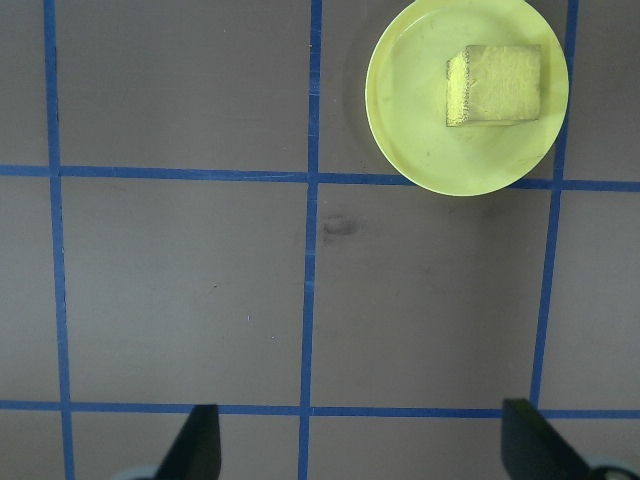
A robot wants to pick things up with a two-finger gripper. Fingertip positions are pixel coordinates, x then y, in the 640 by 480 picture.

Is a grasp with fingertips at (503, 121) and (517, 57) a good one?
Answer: No

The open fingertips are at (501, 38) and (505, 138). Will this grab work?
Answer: Yes

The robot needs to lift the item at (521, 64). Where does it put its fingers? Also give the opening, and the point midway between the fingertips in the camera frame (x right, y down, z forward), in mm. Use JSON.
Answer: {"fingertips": [[485, 36], [490, 139]], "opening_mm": 89, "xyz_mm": [146, -133, 410]}

